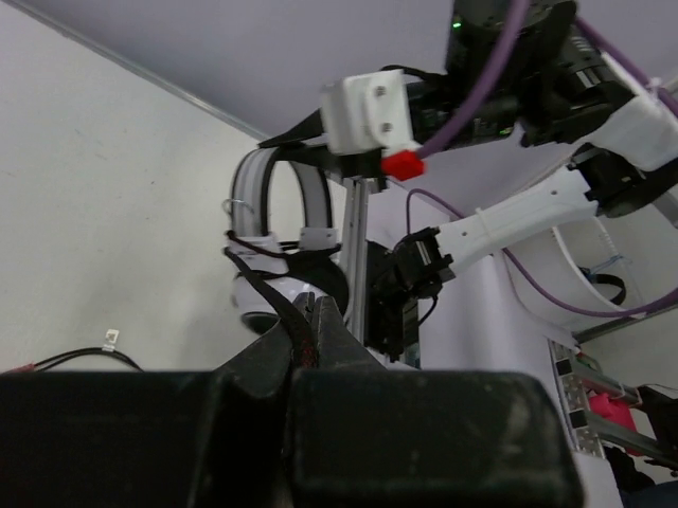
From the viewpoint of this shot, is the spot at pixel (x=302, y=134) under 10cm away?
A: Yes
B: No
B: No
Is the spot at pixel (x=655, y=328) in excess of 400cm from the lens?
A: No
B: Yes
A: No
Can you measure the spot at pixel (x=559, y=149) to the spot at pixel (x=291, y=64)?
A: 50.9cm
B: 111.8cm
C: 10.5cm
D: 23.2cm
A: 50.9cm
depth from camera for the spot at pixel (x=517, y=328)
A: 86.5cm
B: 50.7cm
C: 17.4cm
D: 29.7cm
A: 86.5cm
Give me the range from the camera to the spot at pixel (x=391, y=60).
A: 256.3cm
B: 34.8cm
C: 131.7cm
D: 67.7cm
D: 67.7cm
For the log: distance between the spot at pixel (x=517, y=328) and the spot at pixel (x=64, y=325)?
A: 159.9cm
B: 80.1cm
B: 80.1cm
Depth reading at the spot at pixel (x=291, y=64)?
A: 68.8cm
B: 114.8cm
A: 68.8cm
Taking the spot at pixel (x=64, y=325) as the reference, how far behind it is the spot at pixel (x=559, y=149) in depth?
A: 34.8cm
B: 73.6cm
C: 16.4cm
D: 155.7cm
A: 34.8cm
